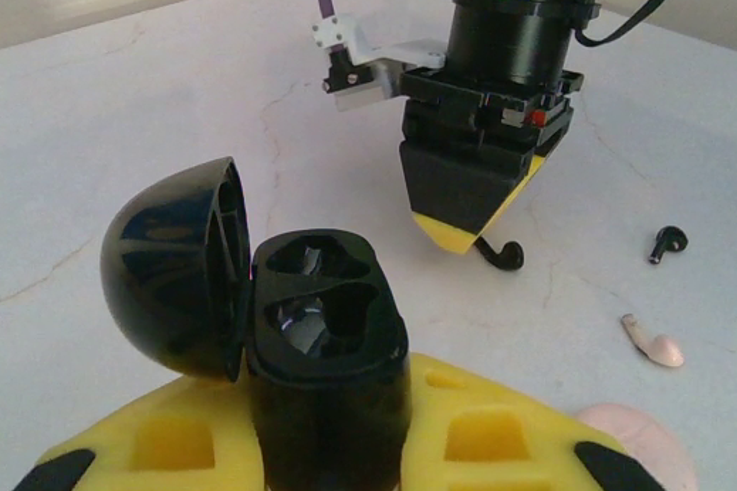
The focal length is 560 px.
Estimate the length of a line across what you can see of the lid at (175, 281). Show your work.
Actual size ≈ 2.7 cm
Edges: (175, 175), (175, 369)
Size in the image = 369 - 175 = 194 px
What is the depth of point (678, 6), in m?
0.663
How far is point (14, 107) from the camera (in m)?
0.423
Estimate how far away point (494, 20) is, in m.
0.251
